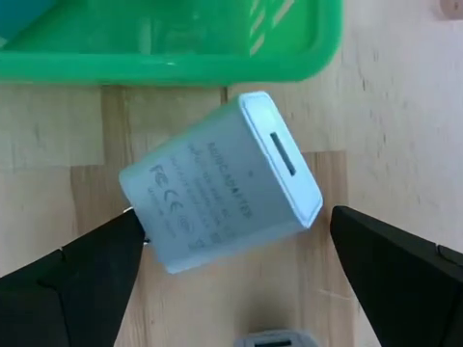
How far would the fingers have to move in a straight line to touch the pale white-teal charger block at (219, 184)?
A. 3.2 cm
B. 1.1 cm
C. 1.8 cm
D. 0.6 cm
A. 3.2 cm

